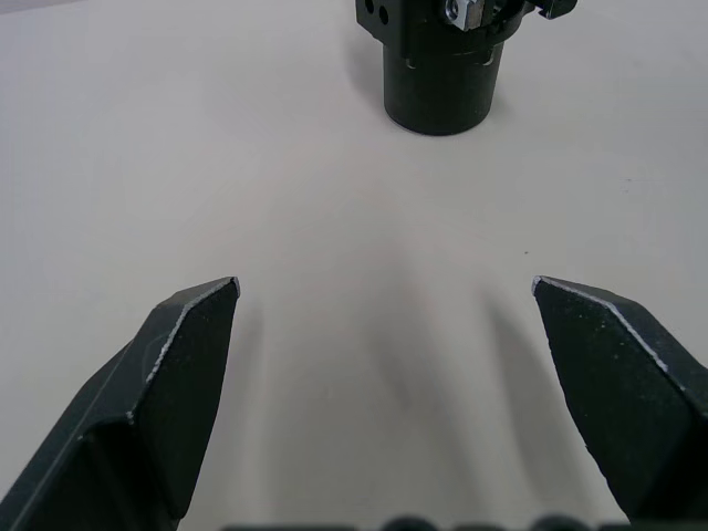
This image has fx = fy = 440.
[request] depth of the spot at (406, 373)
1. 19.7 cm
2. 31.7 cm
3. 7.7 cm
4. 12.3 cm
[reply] 4.
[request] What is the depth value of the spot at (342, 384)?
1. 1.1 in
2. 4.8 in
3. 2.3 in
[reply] 2.
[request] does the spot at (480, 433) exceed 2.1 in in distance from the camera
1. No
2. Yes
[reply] 2.
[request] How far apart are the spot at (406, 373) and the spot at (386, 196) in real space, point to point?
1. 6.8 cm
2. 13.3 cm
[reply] 1.
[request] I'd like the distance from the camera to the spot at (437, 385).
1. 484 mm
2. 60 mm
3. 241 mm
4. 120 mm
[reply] 4.
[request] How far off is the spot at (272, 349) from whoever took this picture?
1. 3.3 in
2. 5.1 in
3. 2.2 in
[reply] 2.
